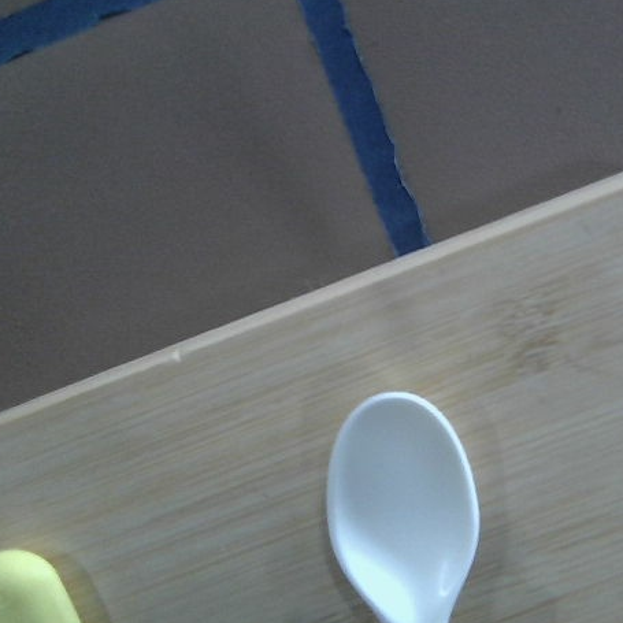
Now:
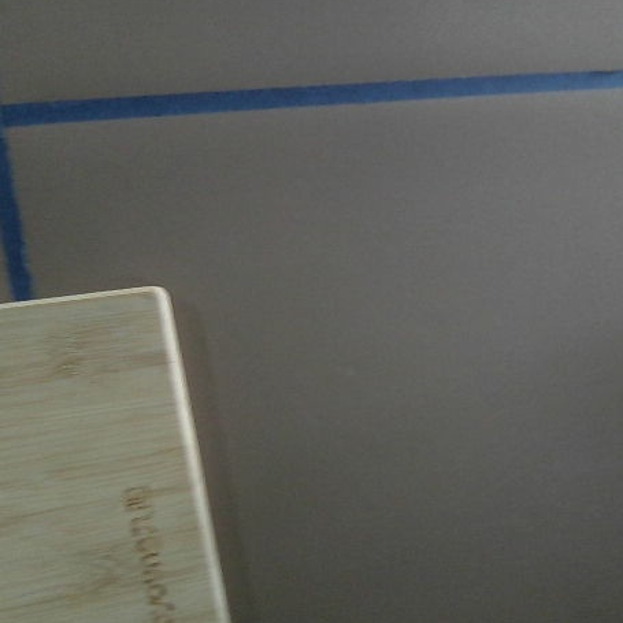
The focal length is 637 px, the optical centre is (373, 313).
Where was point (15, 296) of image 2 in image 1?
[401, 246]
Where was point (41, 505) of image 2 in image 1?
[533, 593]
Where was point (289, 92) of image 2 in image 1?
out of view
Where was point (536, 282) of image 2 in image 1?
out of view
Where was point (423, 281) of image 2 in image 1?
out of view
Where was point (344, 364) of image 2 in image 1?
out of view
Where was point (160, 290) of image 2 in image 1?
out of view
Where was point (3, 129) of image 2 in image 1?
out of view
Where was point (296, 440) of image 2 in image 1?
out of view
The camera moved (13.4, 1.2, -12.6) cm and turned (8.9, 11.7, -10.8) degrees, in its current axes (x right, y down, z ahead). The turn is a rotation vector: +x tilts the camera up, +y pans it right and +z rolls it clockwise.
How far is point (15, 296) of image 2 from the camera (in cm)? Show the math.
Same point in image 1: (401, 246)
Lens distortion: small
Without the rotation = (401, 246) rotated by (-8.9, -11.7, 10.8) degrees = (274, 339)
Shift in x = 274 - 15 = 259 px
Pixels from centre = 274 - 373 = -99 px
Depth = (focal length * move right - pixels from centre * move ahead) / shift = (637 * 13.4 - (-99) * (-12.6)) / 259 = (8535.8 - 1247.4) / 259 = 7288.4 / 259 = 28.1 cm
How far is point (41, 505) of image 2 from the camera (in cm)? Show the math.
Same point in image 1: (533, 593)
Lens distortion: small
Without the rotation = (533, 593) rotated by (-8.9, -11.7, 10.8) degrees = (340, 727)
Shift in x = 340 - 41 = 299 px
Pixels from centre = 340 - 373 = -33 px
Depth = (focal length * move right - pixels from centre * move ahead) / shift = (637 * 13.4 - (-33) * (-12.6)) / 299 = (8535.8 - 415.8) / 299 = 8120 / 299 = 27.2 cm
